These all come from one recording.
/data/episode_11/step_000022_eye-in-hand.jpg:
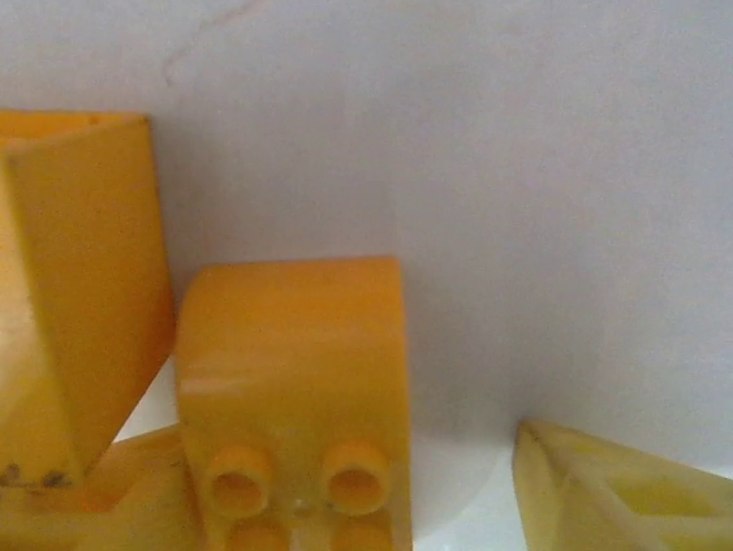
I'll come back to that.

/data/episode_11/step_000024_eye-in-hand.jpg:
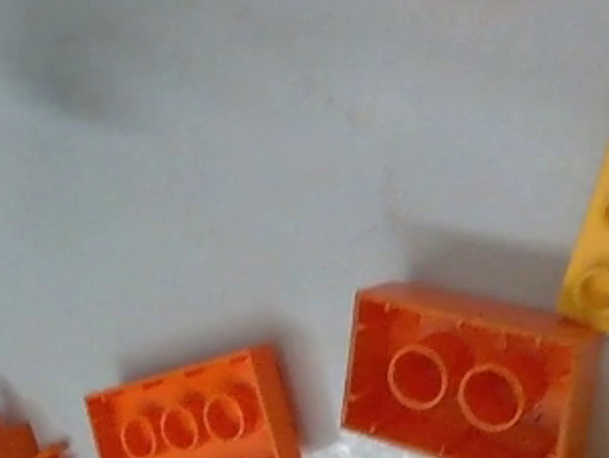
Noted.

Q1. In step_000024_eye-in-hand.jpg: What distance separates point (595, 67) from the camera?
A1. 166 mm.

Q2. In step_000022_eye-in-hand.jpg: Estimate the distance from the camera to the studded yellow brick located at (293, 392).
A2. 65 mm.

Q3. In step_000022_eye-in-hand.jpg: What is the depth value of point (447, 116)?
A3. 71 mm.

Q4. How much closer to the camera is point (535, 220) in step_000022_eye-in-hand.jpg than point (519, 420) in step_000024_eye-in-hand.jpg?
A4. 82 mm.

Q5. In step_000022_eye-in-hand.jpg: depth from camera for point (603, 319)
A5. 83 mm.

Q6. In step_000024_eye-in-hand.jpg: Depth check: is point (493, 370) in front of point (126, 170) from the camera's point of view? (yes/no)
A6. Yes.

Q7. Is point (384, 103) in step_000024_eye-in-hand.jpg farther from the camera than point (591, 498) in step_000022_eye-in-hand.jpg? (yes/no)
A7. Yes.

